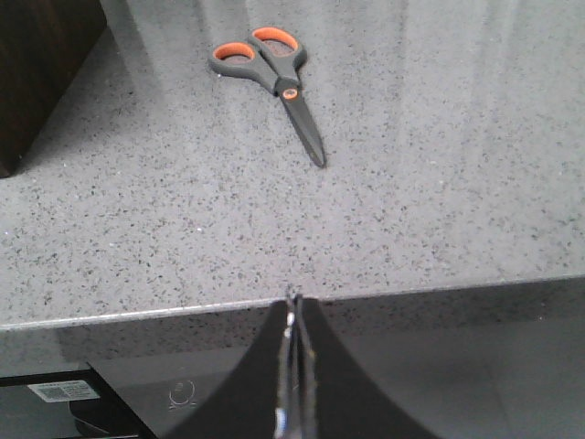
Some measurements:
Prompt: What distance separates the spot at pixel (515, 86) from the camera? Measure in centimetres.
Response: Depth: 32.9 centimetres.

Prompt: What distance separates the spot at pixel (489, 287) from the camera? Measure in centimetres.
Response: Depth: 21.7 centimetres.

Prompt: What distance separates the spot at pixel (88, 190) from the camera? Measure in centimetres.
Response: Depth: 29.5 centimetres.

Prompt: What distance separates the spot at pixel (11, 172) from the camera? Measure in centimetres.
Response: Depth: 31.3 centimetres.

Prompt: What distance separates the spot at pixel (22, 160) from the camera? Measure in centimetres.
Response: Depth: 32.4 centimetres.

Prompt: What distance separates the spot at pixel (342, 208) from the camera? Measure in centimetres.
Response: Depth: 26.1 centimetres.

